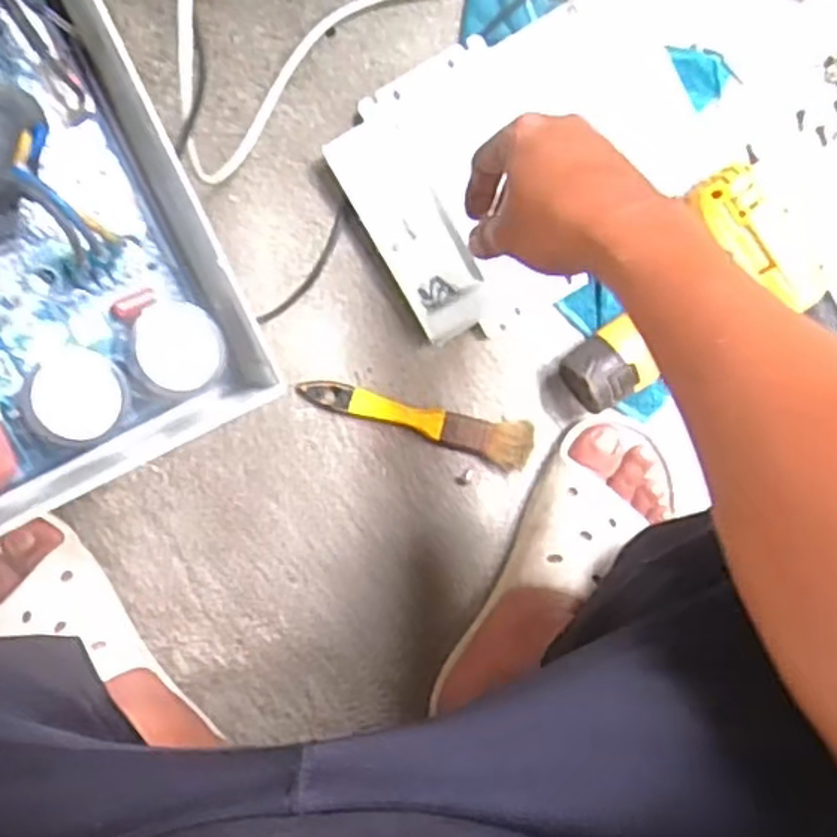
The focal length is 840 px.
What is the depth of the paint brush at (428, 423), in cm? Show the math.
Edge pixels: (297, 393), (534, 443)
Physical size across the line of sight ≈ 17.3 cm
Apparent size = sqrt((534 - 297)^2 + (443 - 393)^2) = 242 px
Distance from the camera = focal length * physical size / apparent size = 840 * 17.3 / 242 = 60.0 cm
